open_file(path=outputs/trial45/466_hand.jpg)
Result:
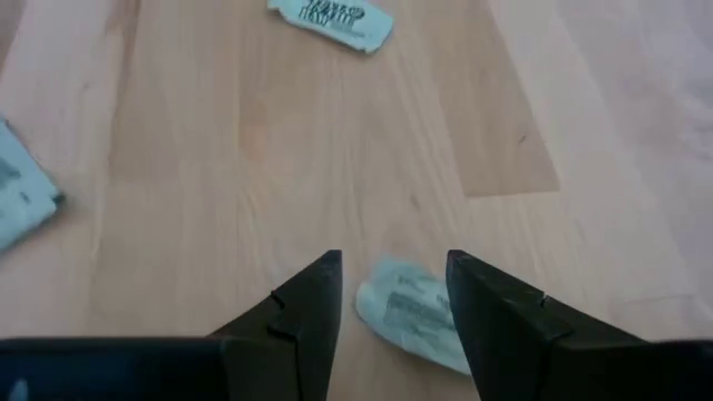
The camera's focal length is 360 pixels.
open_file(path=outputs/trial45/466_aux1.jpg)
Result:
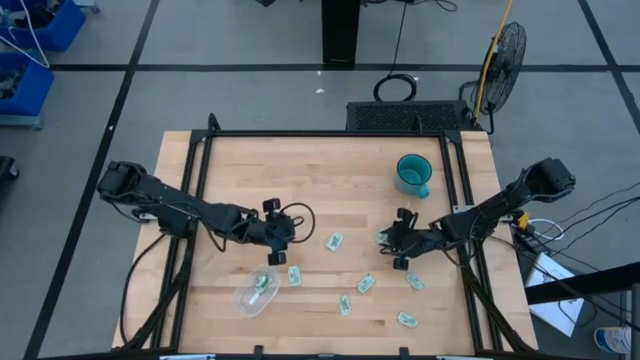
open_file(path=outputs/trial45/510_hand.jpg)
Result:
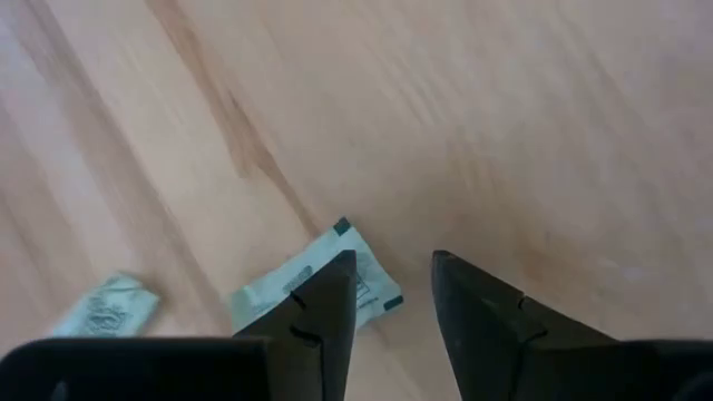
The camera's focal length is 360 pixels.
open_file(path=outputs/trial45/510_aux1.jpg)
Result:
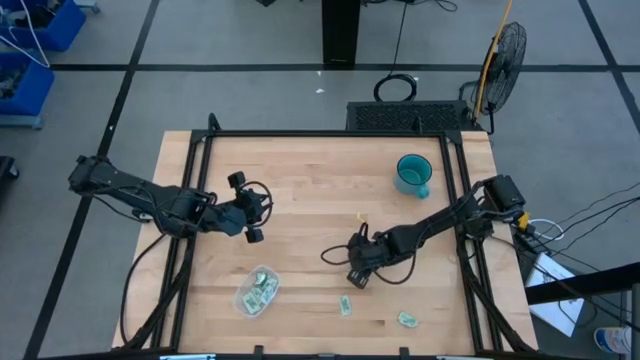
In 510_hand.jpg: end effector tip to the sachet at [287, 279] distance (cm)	3.8
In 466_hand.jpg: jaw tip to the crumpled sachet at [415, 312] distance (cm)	3.2
